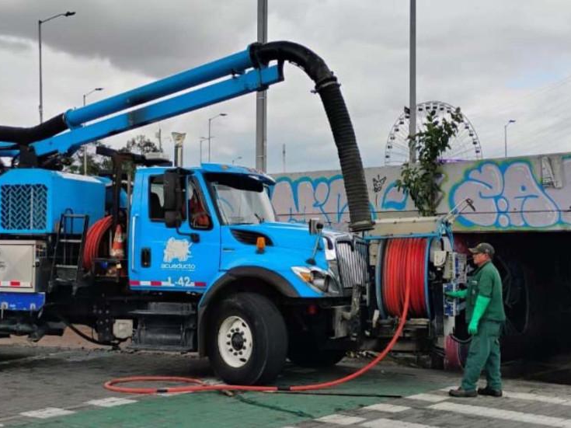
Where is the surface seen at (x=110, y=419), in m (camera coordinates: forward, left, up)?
(7.77, 1.73, -2.04)

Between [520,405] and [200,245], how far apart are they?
4.30 m

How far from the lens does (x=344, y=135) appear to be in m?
10.3

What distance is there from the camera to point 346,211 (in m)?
14.6

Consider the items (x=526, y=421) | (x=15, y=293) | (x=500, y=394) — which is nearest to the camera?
(x=526, y=421)

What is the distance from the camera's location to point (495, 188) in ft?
42.2

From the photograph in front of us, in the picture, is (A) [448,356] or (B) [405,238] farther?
(A) [448,356]

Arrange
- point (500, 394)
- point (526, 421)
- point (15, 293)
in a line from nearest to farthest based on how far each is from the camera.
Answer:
point (526, 421) < point (500, 394) < point (15, 293)

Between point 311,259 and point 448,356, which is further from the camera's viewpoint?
point 448,356

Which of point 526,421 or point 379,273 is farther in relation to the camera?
point 379,273

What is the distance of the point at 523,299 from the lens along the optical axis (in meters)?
16.2

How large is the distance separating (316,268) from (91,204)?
12.8 feet

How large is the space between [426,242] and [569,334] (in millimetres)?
10898

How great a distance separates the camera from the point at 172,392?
925cm

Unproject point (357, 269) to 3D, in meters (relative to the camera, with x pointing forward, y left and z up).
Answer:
(10.31, -0.95, -0.72)

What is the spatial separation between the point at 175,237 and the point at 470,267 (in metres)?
4.43

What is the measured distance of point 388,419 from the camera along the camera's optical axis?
7.89 metres

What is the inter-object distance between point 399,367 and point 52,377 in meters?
5.27

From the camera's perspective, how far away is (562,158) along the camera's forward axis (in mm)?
12318

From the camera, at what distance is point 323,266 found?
961 centimetres

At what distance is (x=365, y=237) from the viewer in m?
10.5

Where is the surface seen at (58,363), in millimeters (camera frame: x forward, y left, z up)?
(12291, 3561, -2354)

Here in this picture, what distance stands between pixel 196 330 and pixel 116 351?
176 inches
